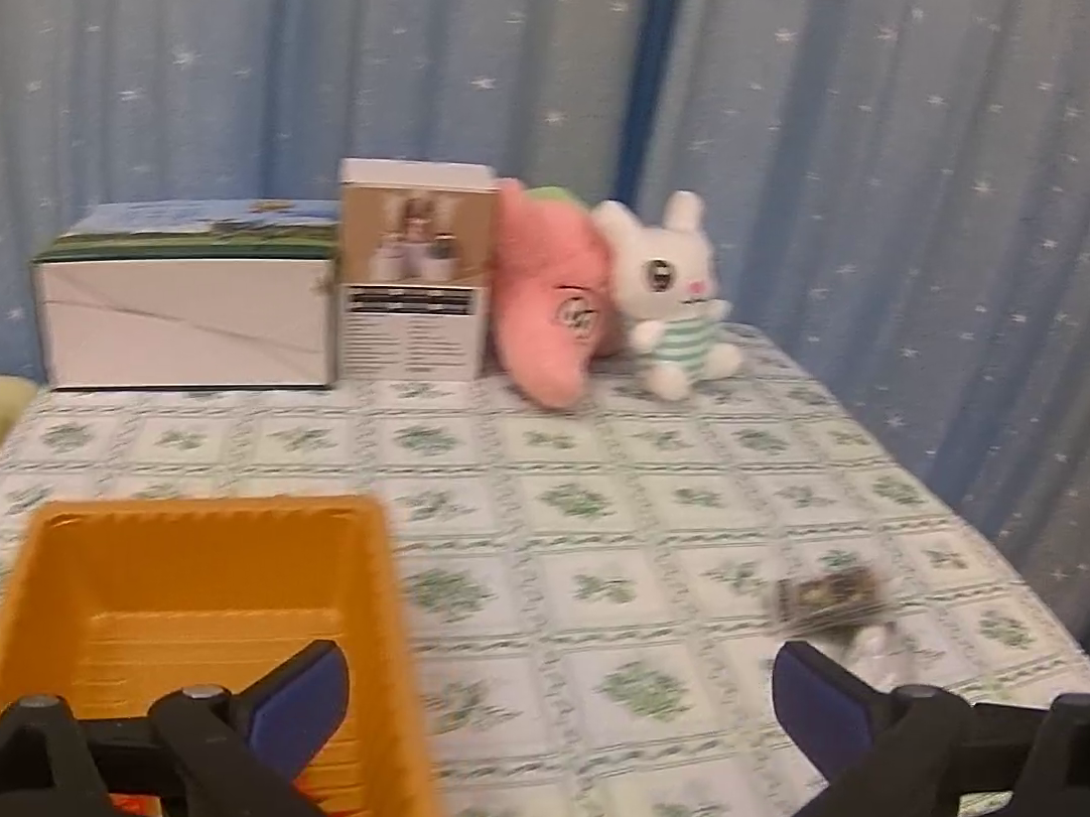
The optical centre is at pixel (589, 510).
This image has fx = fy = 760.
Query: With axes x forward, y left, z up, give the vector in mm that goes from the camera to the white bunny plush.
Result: [667, -89, 176]
